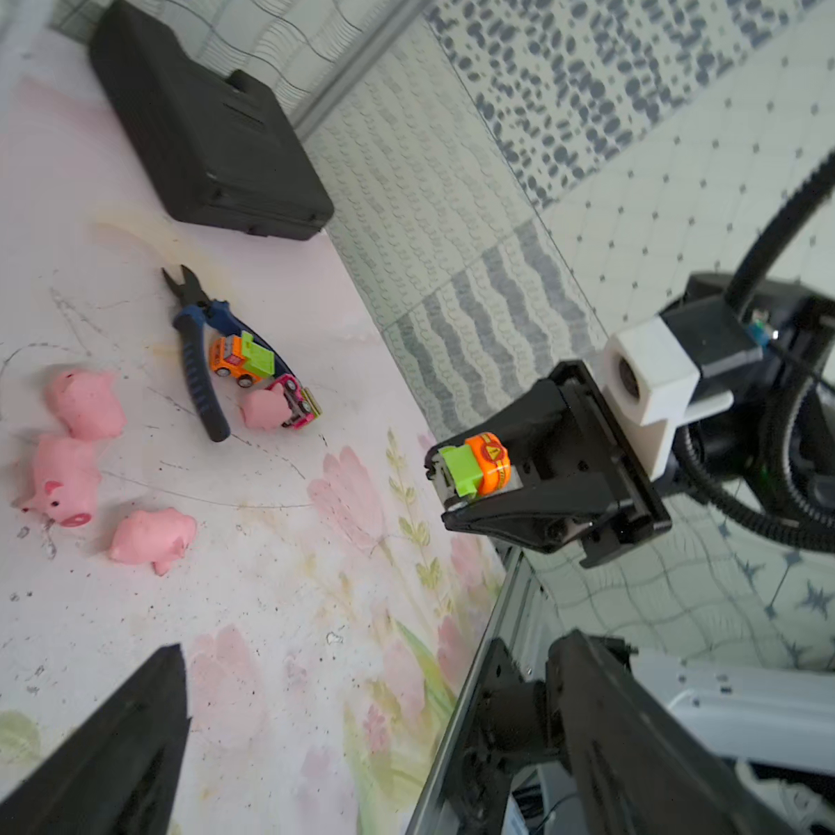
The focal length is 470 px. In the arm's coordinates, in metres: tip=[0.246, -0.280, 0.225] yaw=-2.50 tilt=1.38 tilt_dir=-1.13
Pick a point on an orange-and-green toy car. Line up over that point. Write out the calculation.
Orange-and-green toy car: at (486, 463)
Spot straight below the gripper: (1, 813)
Error right in the image ~ 0.092 m
Error up in the image ~ 0.118 m
Image right, in the arm's axes = (cos(yaw), sin(yaw)) = (cos(-2.50), sin(-2.50)) = (-0.801, -0.598)
Image up, in the arm's axes = (-sin(yaw), cos(yaw)) = (0.598, -0.801)
Move = error right * image right + error up * image up = 0.092 * (-0.801, -0.598) + 0.118 * (0.598, -0.801) = (-0.003, -0.150) m
Target = tip + move = (0.246, -0.280) + (-0.003, -0.150) = (0.243, -0.430) m
Length of the move = sqrt((-0.003)**2 + (-0.150)**2) = 0.150 m
Lined up to begin with (within 0.02 m)? 0.150 >= 0.02, so no
